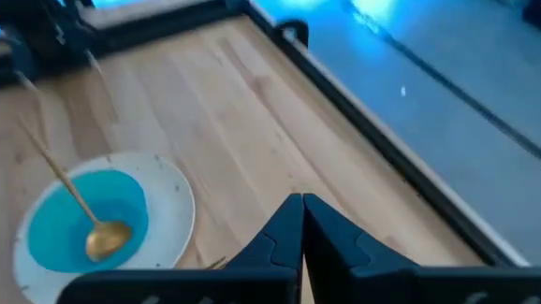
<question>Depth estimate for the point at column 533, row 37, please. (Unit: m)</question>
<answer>2.326</answer>
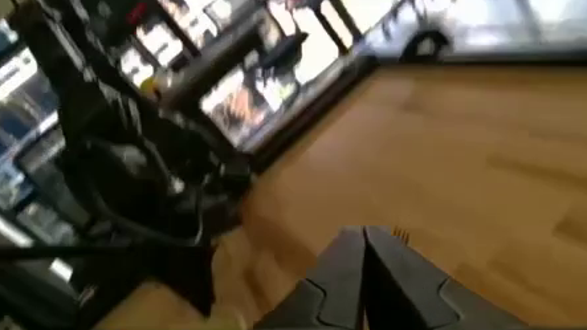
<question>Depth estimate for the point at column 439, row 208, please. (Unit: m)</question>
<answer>0.413</answer>
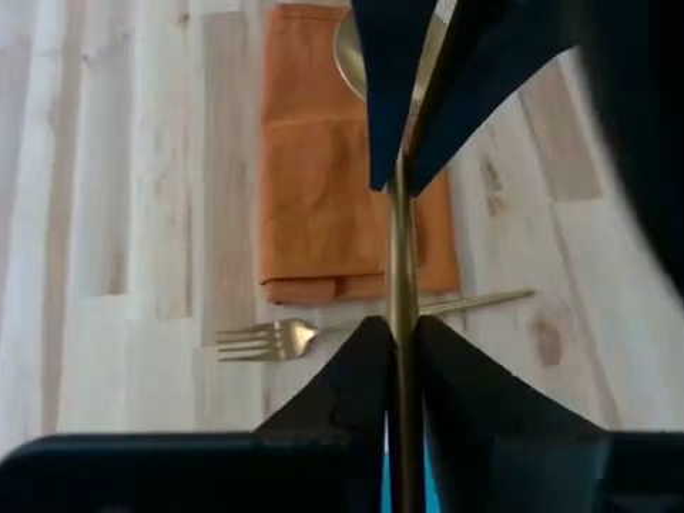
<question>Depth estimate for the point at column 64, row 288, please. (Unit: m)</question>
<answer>0.326</answer>
